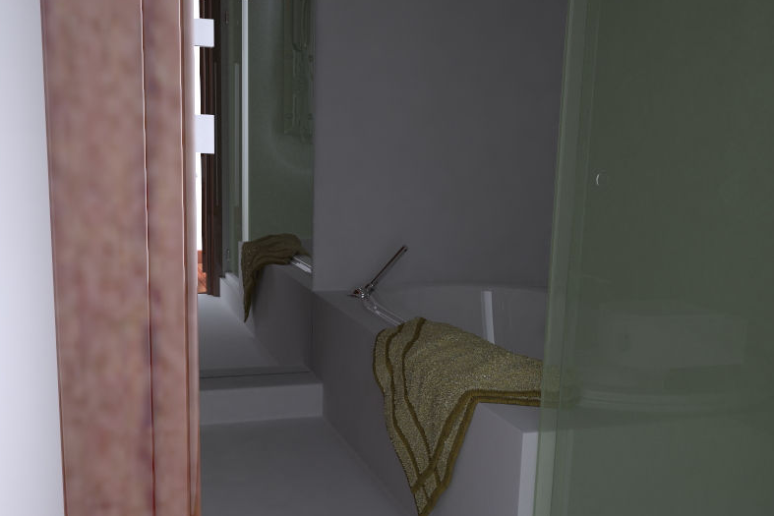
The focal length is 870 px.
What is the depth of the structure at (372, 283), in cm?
331.5
